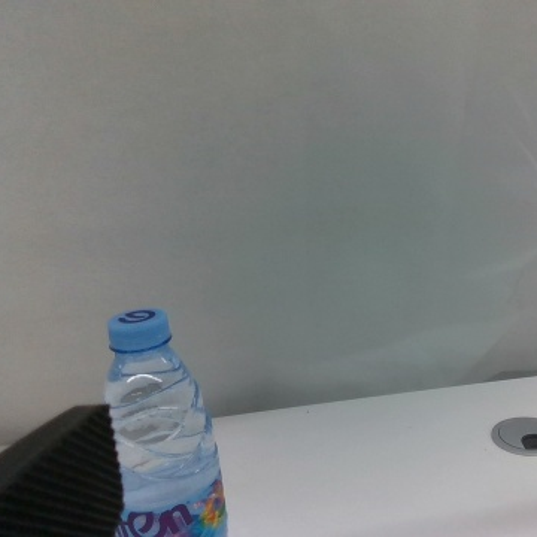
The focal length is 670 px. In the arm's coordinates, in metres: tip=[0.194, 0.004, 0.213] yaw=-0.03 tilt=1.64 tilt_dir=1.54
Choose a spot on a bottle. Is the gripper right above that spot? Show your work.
Bottle: pixel (166, 448)
Spot straight below the gripper: below the picture
Error right in the picture ≈ -0.108 m
Error up in the picture ≈ 0.204 m
Picture right, in the arm's axes = (cos(yaw), sin(yaw)) = (cos(-0.03), sin(-0.03)) = (1.000, -0.030)
Picture up, in the arm's axes = (-sin(yaw), cos(yaw)) = (0.030, 1.000)
Move = error right × picture right + error up × picture up = -0.108 × (1.000, -0.030) + 0.204 × (0.030, 1.000) = (-0.102, 0.207) m
Goal = tip + move = (0.194, 0.004) + (-0.102, 0.207) = (0.092, 0.211) m
Distance to move = √((-0.102)² + 0.207²) = 0.231 m
Lined up (within 0.02 m)? 0.231 ≥ 0.02, so no
